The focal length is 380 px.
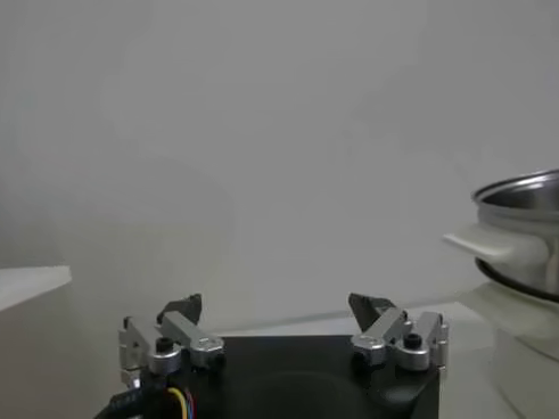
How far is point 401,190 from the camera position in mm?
671

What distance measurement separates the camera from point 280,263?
0.699 meters

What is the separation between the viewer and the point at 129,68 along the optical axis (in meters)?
0.662

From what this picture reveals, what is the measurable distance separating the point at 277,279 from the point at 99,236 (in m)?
0.354

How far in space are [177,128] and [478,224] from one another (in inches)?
20.00

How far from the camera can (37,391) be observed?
76.0 centimetres

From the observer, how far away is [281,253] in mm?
696

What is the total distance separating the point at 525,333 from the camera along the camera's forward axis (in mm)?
320

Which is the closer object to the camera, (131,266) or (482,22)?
(482,22)

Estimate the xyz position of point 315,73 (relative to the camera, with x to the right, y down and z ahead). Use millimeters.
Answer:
(61, -232, 650)

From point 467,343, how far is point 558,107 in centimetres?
41.4

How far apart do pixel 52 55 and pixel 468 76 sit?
2.400ft

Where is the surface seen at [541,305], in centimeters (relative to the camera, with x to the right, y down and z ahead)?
(21.3, 7.9, 31.8)

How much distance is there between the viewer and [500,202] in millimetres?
442

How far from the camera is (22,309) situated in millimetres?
735

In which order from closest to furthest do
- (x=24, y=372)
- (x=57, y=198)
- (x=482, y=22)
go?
(x=482, y=22), (x=57, y=198), (x=24, y=372)

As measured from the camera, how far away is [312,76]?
0.651 metres

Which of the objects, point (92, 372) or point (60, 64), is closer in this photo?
point (60, 64)

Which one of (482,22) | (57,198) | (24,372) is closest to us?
(482,22)

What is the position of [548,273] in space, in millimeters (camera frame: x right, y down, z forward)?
(214, 51, 312)

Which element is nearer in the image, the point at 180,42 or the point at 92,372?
the point at 180,42

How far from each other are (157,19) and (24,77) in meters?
0.279

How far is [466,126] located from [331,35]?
272 millimetres
